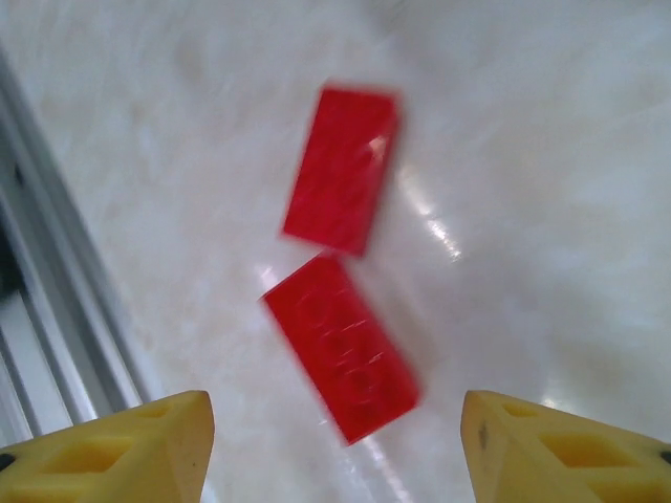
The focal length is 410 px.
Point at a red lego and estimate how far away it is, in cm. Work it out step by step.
Location: (362, 377)
Endpoints: (299, 269), (387, 421)
Span in pixels = sqrt((387 - 299)^2 + (421 - 269)^2) = 176 px
Real span: about 6.4 cm
Distance = focal length * real span / span in pixels = 410 * 6.4 / 176 = 14.9 cm
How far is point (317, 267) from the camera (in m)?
0.158
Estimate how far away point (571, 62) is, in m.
0.152
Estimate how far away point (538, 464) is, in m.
0.061
